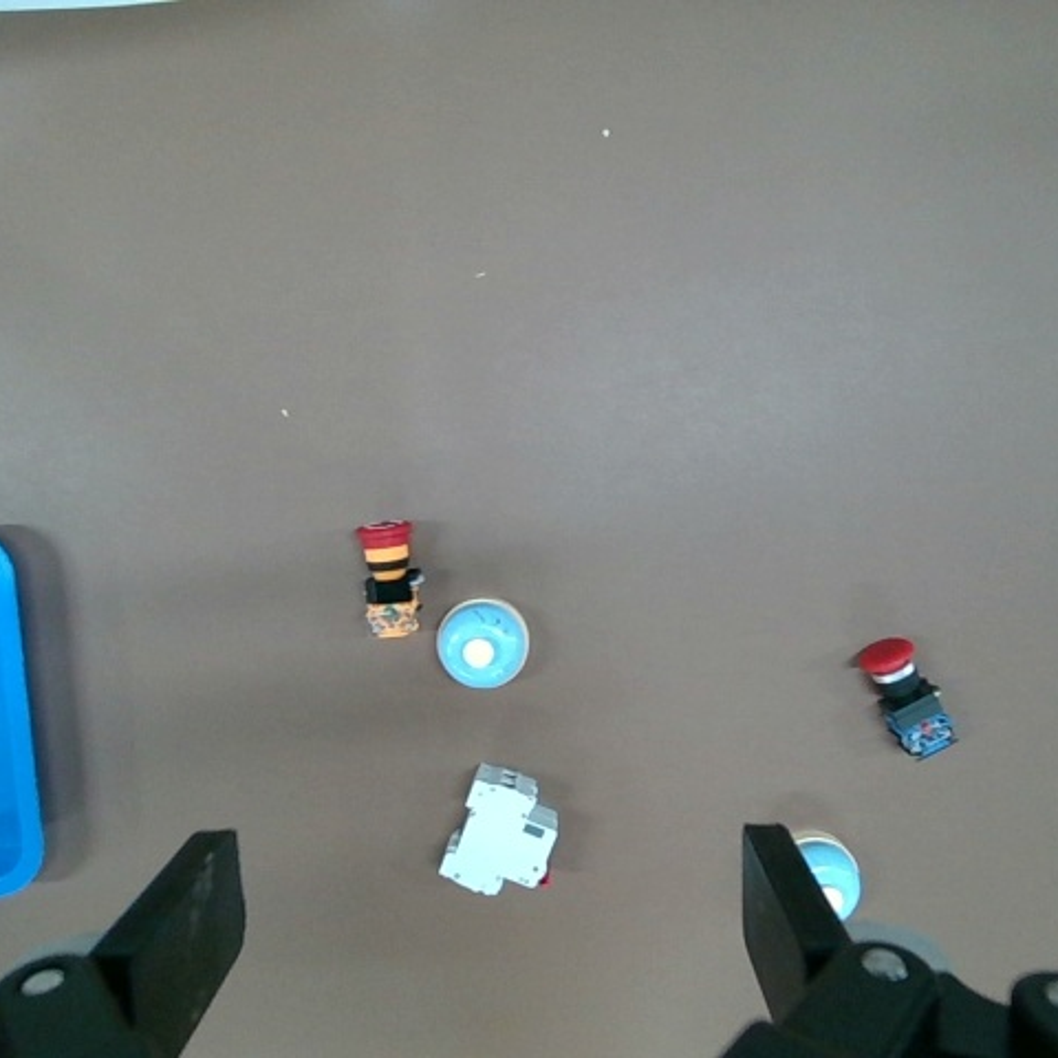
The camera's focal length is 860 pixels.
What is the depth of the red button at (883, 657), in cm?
57.3
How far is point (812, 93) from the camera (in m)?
0.574
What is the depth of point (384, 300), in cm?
59.2
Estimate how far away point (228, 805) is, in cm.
62.5
